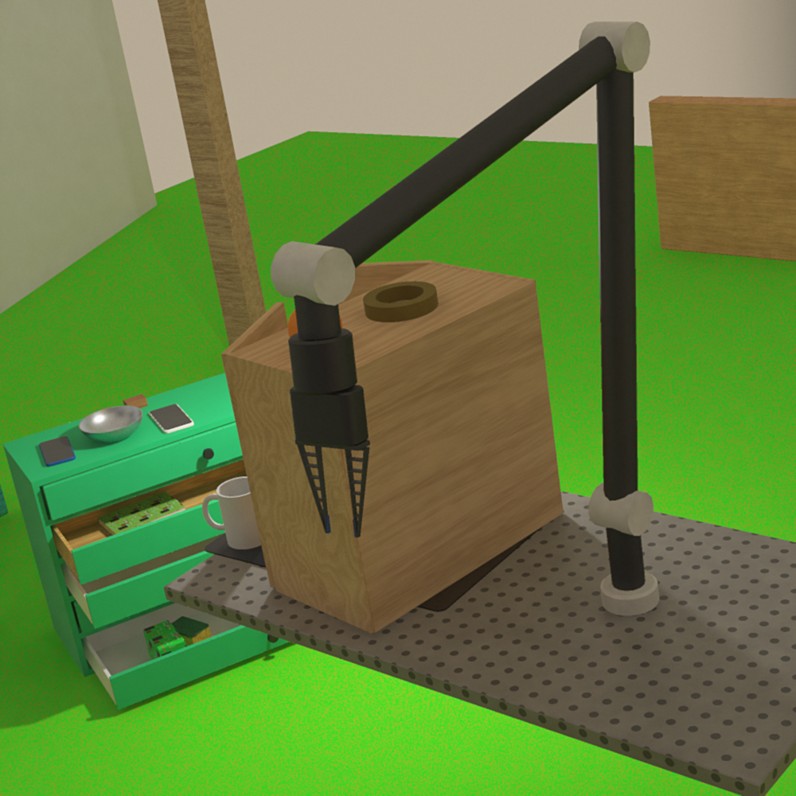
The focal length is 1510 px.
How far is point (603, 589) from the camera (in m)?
2.213
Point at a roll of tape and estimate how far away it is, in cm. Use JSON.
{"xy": [401, 310], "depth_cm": 227.1}
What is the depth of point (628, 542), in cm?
216.5
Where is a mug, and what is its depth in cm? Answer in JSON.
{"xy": [235, 513], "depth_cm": 253.9}
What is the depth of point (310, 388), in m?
1.675
